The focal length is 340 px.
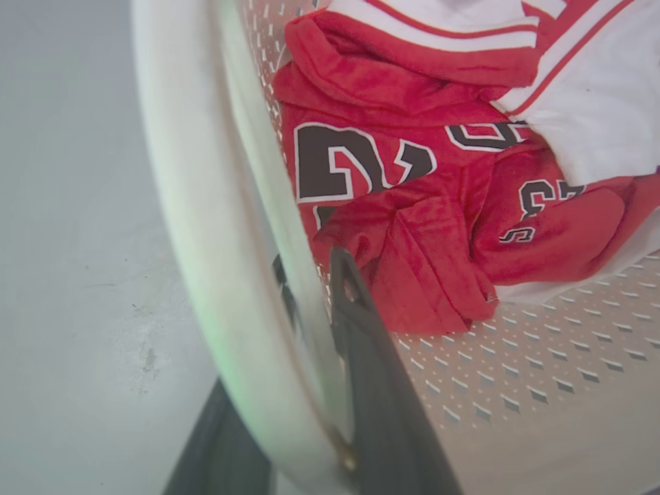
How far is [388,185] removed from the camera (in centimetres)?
20.5

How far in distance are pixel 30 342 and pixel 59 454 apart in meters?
0.086

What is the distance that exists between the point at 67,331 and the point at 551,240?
0.325 metres

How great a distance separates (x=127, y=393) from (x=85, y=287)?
8.4cm

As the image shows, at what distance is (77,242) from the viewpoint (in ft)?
0.741

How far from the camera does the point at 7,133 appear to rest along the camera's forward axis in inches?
8.15

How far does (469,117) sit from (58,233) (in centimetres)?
27.8

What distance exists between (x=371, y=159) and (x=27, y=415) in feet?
0.998

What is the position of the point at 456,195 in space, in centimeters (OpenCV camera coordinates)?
(8.0, -3.3, 21.4)

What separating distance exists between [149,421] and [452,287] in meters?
0.232

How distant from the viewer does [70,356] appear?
0.238 m

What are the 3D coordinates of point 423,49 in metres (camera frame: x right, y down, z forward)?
(0.051, -0.107, 0.179)

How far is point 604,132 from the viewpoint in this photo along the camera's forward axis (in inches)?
7.73

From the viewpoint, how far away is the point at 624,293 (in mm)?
192

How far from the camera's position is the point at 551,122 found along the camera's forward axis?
0.193 meters

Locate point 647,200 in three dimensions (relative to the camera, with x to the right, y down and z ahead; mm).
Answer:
(196, -29, 203)

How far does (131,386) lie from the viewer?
0.244 meters

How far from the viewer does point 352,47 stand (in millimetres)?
186
